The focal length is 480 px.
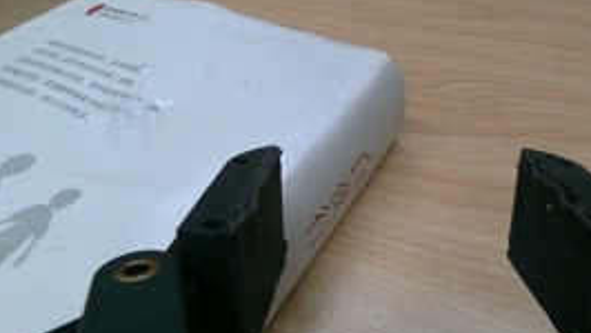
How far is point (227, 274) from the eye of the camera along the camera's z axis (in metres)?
0.07

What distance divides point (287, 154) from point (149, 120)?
0.150 feet

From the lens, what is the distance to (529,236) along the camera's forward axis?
8.8 centimetres

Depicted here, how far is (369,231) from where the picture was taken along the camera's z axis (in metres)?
0.16

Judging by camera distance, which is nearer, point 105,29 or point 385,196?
point 385,196

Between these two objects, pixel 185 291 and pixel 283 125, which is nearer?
pixel 185 291

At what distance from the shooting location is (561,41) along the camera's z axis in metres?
0.23

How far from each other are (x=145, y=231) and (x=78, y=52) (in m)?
0.10

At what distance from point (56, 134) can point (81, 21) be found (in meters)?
0.07

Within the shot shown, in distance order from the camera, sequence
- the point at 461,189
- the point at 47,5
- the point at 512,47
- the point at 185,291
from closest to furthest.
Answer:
the point at 185,291 → the point at 461,189 → the point at 512,47 → the point at 47,5

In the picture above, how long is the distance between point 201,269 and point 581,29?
0.821 feet

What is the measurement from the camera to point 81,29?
7.87 inches

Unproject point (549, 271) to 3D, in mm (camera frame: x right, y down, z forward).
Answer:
(45, 19, 81)

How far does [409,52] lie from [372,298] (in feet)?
0.46

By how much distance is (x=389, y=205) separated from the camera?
0.17 meters

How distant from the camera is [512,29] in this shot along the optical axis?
0.25 meters

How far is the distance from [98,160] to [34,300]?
0.04 metres

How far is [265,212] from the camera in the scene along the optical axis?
0.09 meters

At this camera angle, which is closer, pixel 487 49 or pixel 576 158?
pixel 576 158

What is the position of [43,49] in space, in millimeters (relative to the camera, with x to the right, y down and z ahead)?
(-92, -43, 191)

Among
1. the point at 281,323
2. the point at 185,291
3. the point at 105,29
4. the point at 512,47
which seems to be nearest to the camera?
the point at 185,291

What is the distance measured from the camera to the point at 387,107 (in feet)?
0.55

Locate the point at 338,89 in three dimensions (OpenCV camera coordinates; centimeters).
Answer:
(1.4, -2.5, 15.5)
